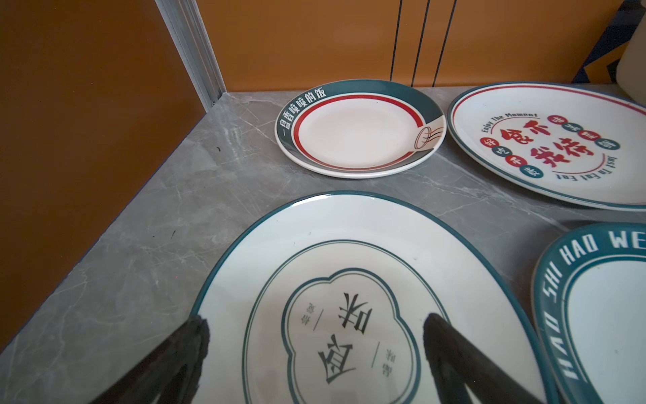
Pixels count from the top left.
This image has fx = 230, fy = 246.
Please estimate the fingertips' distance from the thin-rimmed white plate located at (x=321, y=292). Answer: Distance is 0.078 meters.
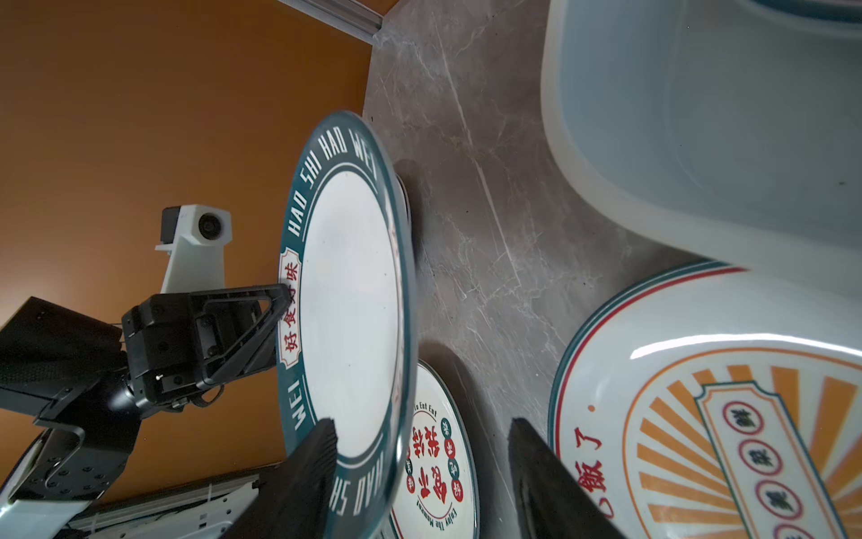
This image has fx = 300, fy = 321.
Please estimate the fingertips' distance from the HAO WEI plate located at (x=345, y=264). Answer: Distance is 0.093 meters.
